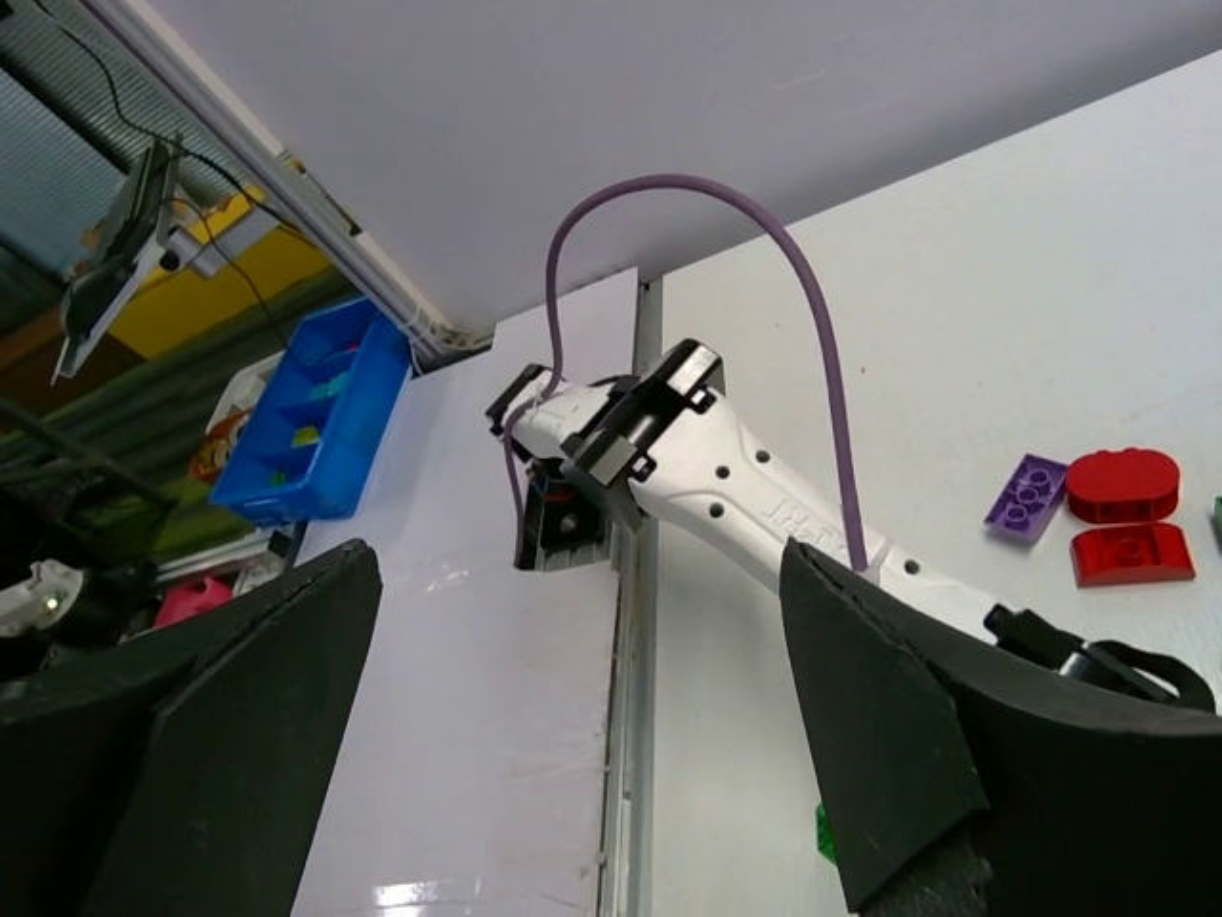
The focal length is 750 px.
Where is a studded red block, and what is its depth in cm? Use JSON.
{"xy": [1148, 553], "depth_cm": 47.2}
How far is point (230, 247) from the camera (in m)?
0.95
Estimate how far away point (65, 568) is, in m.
1.06
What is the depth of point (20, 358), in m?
4.06
